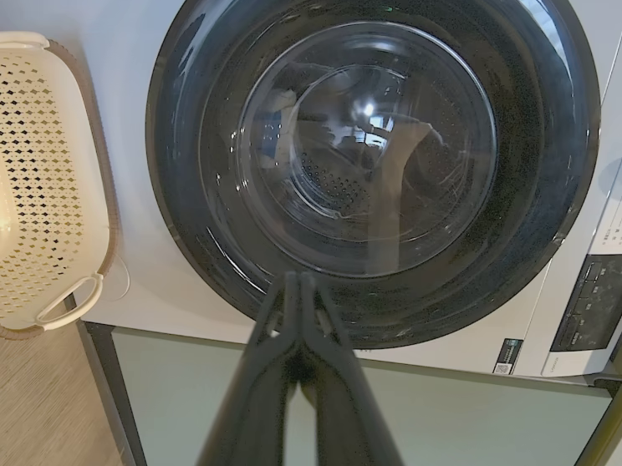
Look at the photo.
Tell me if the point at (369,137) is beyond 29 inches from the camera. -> No
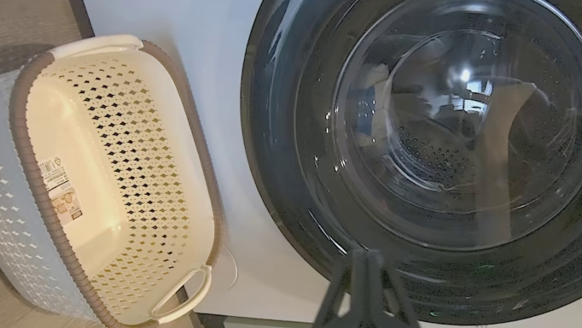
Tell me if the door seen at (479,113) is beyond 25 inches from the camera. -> No
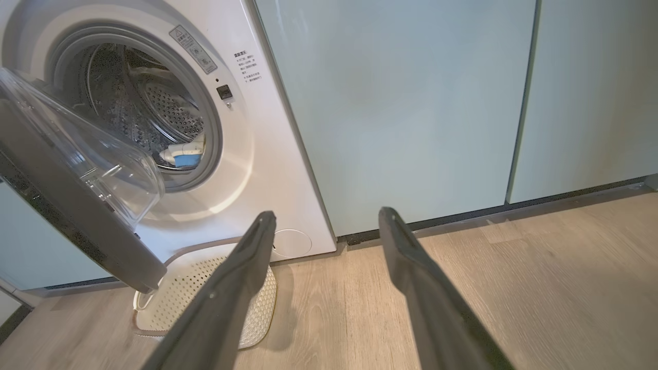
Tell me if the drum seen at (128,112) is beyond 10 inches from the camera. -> Yes
